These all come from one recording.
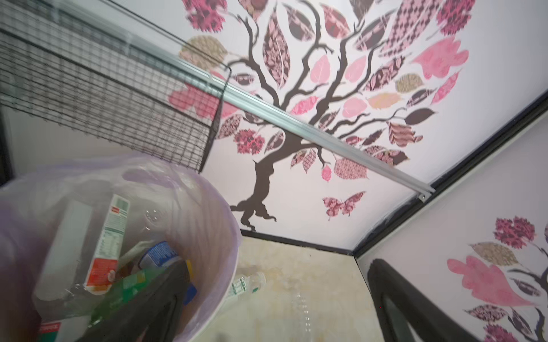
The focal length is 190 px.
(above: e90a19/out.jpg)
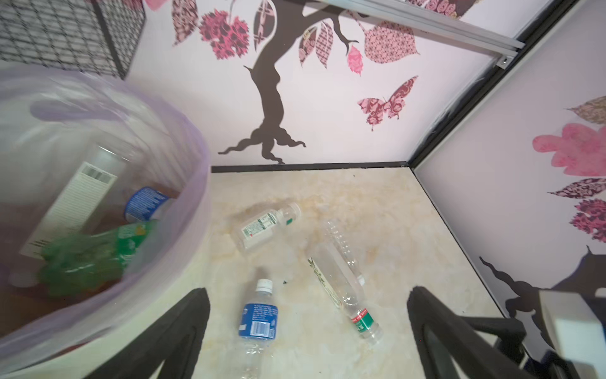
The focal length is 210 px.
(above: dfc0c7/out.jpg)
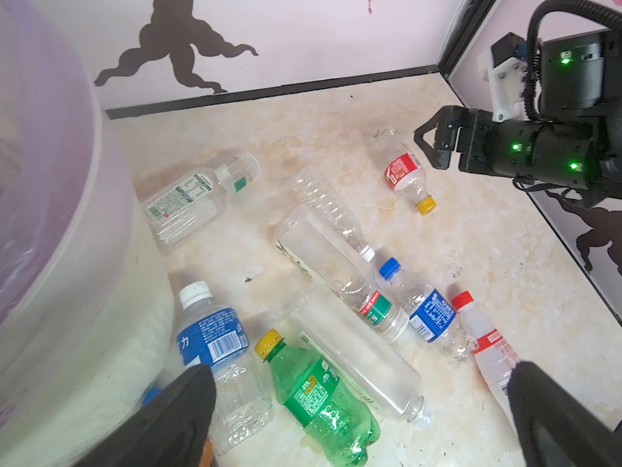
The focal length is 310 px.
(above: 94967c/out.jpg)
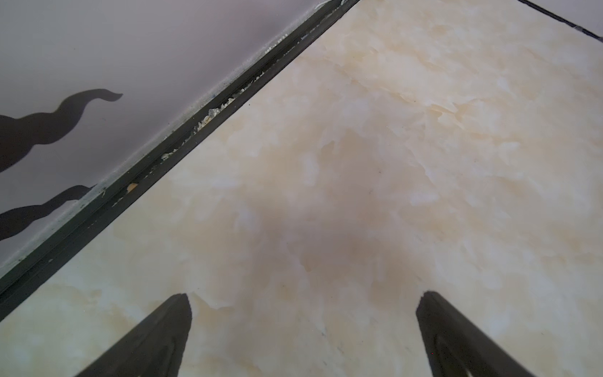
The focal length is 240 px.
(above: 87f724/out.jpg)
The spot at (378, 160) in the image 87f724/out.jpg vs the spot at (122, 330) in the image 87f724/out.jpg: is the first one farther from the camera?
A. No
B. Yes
B

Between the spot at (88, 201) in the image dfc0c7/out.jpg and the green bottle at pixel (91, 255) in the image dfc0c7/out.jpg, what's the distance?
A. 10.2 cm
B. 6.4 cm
B

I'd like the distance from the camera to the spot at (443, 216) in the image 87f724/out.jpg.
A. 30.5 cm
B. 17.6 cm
B

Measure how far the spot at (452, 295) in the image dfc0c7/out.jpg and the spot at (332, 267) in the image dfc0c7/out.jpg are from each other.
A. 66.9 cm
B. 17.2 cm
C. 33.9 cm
C

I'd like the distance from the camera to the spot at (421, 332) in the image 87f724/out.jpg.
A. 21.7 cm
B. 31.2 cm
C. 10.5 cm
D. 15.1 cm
D

